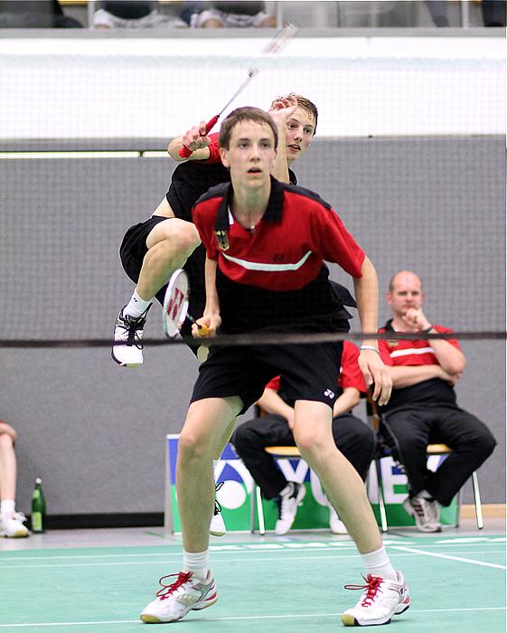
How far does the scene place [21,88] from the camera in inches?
748

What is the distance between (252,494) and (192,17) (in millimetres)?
6990

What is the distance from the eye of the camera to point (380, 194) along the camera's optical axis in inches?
772

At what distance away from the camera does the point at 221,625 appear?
8055mm

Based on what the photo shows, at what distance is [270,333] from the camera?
8.07 m

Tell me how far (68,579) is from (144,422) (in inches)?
313

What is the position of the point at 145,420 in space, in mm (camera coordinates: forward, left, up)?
(18859, 963, -927)

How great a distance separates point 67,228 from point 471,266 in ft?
12.1

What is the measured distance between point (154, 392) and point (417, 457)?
4097 millimetres

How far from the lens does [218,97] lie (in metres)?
19.8

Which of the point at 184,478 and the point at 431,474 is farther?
the point at 431,474

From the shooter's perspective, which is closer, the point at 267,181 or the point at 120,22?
the point at 267,181

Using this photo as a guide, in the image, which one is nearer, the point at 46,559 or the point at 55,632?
the point at 55,632

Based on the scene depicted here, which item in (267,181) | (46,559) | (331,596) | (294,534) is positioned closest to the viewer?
(267,181)

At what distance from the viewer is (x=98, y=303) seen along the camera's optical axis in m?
18.6

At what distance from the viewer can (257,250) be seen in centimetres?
794

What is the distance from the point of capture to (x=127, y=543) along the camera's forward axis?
15148 mm

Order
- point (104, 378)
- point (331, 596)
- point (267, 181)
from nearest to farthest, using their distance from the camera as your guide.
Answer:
point (267, 181), point (331, 596), point (104, 378)

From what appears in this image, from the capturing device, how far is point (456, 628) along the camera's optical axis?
7703mm

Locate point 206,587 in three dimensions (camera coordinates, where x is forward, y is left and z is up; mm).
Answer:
(8539, 189, -1089)

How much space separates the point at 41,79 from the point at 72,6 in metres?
2.43

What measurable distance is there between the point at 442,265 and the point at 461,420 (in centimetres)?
399

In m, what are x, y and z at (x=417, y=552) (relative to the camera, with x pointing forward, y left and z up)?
(12.92, -1.00, -1.43)
